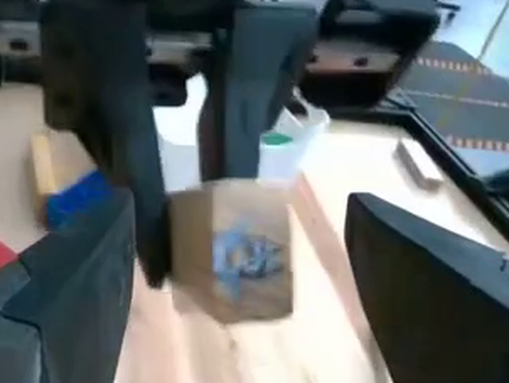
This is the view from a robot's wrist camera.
The z-distance from the camera to the tan wooden block at <231, 274> is 0.129 m.
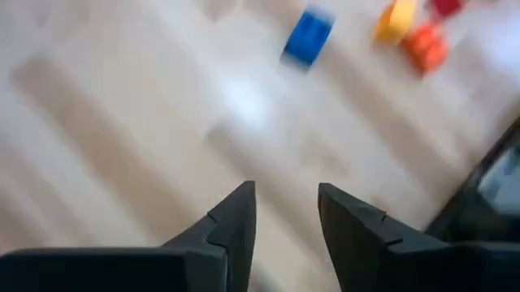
The z-distance from the camera to the blue brick is 0.246 m.
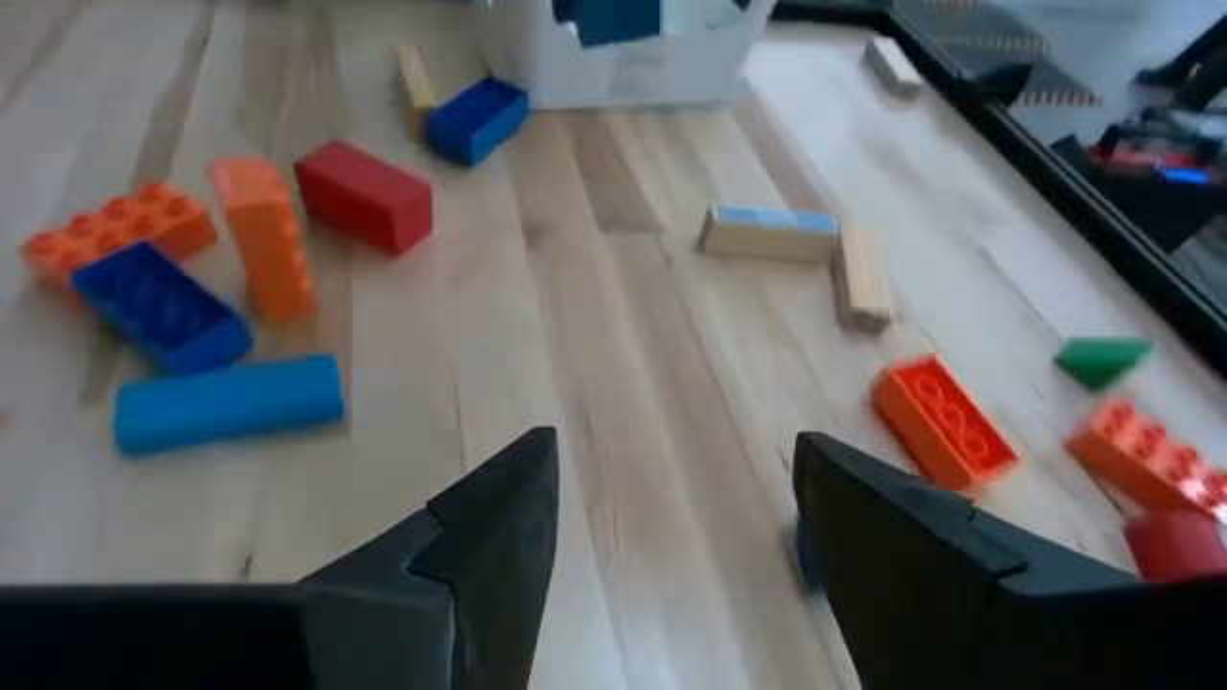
The z-distance from the camera to the blue block at <146, 298> is 0.247 m.
